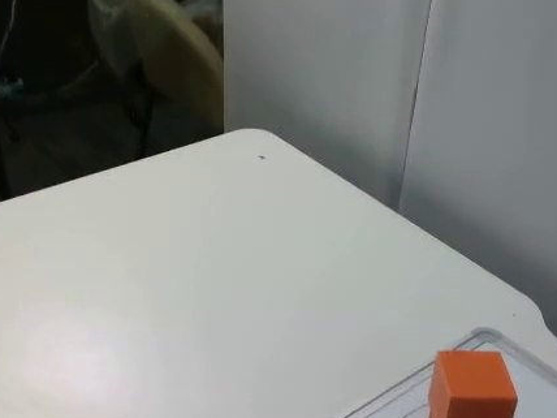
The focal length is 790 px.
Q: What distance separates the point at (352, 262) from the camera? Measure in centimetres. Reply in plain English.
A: Estimated at 86 cm.
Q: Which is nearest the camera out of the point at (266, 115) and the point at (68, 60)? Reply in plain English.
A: The point at (266, 115) is closest.
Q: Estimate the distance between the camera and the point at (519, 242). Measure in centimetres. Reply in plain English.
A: The depth is 88 cm.
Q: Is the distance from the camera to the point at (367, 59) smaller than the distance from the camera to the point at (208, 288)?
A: No
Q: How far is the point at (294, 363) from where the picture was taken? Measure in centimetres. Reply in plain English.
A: It's about 72 cm away.
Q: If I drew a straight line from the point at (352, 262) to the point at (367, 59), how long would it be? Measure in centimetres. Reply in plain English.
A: They're about 27 cm apart.
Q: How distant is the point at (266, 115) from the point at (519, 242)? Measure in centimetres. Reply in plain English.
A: Just about 47 cm.
